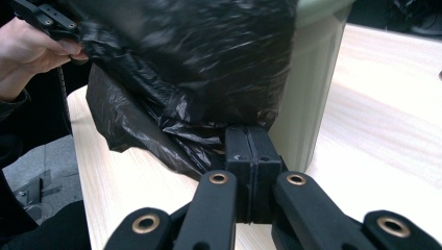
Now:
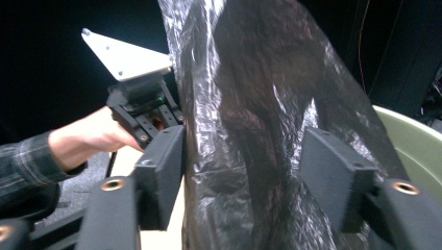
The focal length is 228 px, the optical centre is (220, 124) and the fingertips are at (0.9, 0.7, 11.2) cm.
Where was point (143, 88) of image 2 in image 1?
out of view
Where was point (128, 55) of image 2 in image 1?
out of view
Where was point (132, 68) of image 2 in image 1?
out of view
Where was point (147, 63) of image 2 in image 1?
out of view
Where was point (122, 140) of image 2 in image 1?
[37, 41]
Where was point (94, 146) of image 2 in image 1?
[16, 60]
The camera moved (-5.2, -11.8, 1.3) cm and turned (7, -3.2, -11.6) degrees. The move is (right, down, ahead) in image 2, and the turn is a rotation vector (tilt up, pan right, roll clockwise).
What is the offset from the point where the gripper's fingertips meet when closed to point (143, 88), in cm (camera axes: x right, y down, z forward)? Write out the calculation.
In image 1: out of view, so can't triangulate
Depth ≈ 25.9 cm
Right of the camera ≈ -8.9 cm
Down from the camera ≈ -4.2 cm
From the fingertips = (right, down, depth) − fingertips = (-8.9, -4.2, 25.9) − (0.9, 0.7, 11.2) = (-9.8, -4.9, 14.7) cm
If I closed now, would that point be between the fingertips? no
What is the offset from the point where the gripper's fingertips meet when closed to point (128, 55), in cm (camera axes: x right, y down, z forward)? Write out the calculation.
In image 1: out of view, so can't triangulate
Depth ≈ 23.3 cm
Right of the camera ≈ -9.5 cm
Down from the camera ≈ -7.2 cm
From the fingertips = (right, down, depth) − fingertips = (-9.5, -7.2, 23.3) − (0.9, 0.7, 11.2) = (-10.4, -7.9, 12.1) cm
If I closed now, would that point be between the fingertips? no
